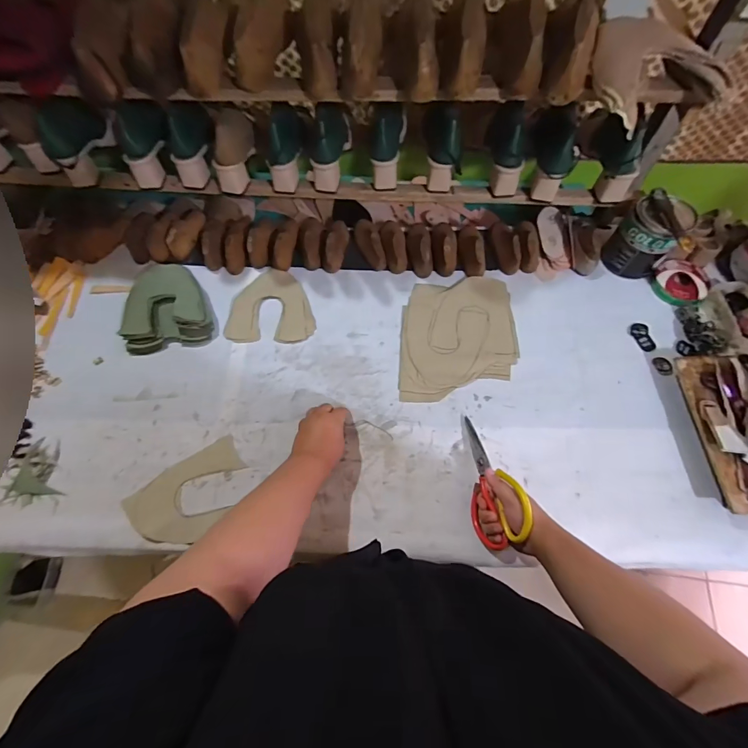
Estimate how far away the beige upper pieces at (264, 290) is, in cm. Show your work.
Edges: (224, 326), (315, 326)
Physical size ≈ 18.9 cm
Size in pixels = 315 − 224 = 91 px
Focal length ≈ 380 px
Distance from the camera = focal length × physical size / size in pixels = 380 × 18.9 / 91 = 78.9 cm
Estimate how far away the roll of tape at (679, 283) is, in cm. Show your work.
Edges: (650, 284), (706, 284)
Physical size ≈ 11.3 cm
Size in pixels = 706 − 650 = 56 px
Distance from the camera = focal length × physical size / size in pixels = 380 × 11.3 / 56 = 76.7 cm
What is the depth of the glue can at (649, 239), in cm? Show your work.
Edges: (679, 199), (611, 272)
Physical size ≈ 19.6 cm
Size in pixels = √((679 − 611)² + (272 − 199)²) = 100 px
Distance from the camera = focal length × physical size / size in pixels = 380 × 19.6 / 100 = 74.5 cm
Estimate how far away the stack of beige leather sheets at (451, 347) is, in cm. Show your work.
Edges: (428, 284), (428, 402)
Physical size ≈ 23.3 cm
Size in pixels = 402 − 284 = 118 px
Distance from the camera = focal length × physical size / size in pixels = 380 × 23.3 / 118 = 75.0 cm
